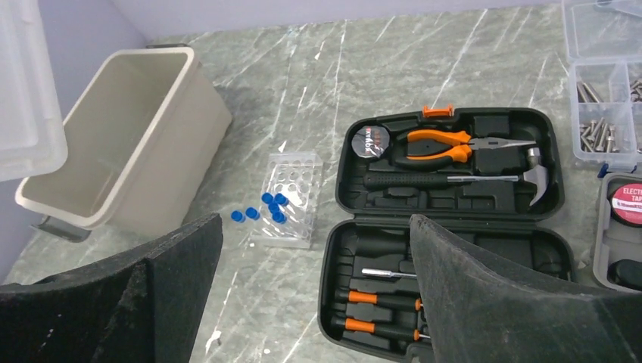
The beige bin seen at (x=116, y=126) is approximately 234 mm in width.
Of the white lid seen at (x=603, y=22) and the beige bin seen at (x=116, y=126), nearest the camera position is the white lid.
